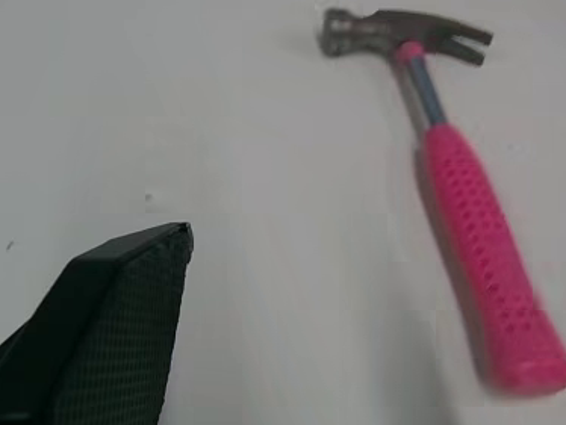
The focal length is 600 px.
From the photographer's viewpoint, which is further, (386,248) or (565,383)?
(386,248)

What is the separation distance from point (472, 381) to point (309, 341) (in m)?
0.046

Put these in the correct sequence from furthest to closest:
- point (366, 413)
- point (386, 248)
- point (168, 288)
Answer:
point (386, 248), point (366, 413), point (168, 288)

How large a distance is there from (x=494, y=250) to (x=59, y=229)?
0.129m

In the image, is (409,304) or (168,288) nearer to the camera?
(168,288)

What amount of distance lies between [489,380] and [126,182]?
0.124 m

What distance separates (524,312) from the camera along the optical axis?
0.532 ft

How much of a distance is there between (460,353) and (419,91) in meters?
0.103

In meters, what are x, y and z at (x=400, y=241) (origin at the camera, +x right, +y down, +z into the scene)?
(0.038, 0.009, 0.184)

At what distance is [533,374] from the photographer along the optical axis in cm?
15.2

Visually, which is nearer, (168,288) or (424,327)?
(168,288)

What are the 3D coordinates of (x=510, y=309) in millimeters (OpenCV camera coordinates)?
(65, 27, 162)

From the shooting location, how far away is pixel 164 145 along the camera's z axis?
202mm

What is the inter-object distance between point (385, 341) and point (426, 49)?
0.136 metres

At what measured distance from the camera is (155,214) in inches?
7.26

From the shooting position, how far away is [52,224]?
181 mm

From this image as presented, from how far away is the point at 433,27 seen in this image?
244mm

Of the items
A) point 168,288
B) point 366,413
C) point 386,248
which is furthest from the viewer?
point 386,248

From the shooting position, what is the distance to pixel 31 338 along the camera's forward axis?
0.067m

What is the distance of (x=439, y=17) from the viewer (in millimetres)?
245

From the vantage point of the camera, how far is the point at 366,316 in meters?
0.168

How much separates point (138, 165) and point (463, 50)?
0.142 metres

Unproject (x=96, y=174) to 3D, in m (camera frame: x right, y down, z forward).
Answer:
(-0.058, -0.012, 0.193)
